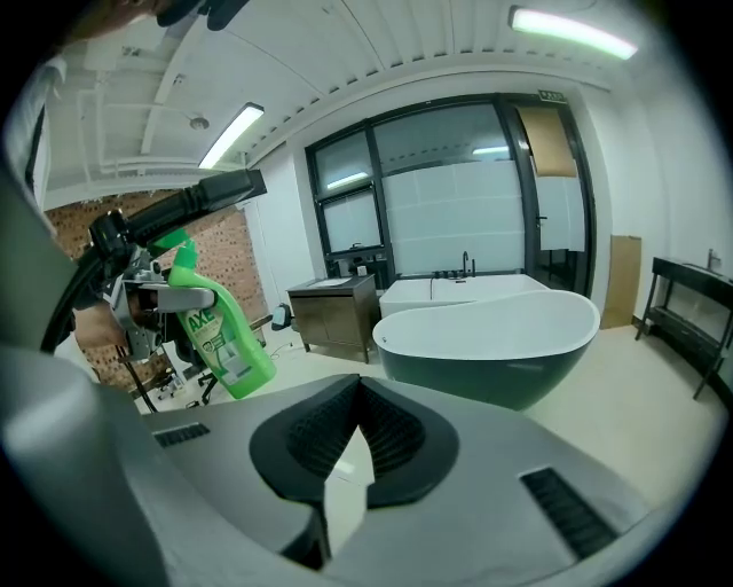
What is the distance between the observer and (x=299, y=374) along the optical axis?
148.0 cm

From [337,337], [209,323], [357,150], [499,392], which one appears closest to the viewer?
[209,323]

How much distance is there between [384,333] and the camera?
1.093 m

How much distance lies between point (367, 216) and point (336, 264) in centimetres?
75.7

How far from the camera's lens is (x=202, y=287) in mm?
180

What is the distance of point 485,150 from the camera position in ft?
4.165

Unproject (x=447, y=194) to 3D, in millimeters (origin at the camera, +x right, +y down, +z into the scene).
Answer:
(884, -1052, 1582)

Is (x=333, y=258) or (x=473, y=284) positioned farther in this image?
(x=333, y=258)

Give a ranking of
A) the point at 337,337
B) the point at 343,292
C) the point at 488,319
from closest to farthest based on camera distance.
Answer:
the point at 488,319, the point at 343,292, the point at 337,337

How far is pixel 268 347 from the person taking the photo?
2021 mm

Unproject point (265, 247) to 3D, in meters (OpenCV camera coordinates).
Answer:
(-1.564, -0.742, 2.488)

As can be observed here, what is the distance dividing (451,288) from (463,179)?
116.0 cm

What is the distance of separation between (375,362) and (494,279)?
1430 millimetres

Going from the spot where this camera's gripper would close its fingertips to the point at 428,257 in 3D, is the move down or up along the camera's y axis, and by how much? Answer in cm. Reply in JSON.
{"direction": "up", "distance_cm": 46.8}

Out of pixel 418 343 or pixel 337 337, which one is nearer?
pixel 418 343

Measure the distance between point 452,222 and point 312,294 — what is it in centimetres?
160.8

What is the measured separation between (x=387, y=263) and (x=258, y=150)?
2.492 meters

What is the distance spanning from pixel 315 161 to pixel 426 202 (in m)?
1.657

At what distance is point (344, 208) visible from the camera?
2.081m

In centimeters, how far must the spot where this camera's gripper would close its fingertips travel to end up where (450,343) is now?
123.2

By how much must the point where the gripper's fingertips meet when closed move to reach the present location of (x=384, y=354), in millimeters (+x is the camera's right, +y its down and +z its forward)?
(117, 273, 785)

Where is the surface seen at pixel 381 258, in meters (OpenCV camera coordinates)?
(0.224, -0.432, 2.087)

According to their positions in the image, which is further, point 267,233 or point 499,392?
point 267,233

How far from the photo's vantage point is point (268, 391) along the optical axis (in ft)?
4.189

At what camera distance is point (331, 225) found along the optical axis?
7.334 ft

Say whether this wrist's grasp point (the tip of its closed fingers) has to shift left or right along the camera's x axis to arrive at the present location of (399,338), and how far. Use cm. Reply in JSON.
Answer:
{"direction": "right", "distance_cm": 25.1}

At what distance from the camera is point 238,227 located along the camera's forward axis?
2426mm
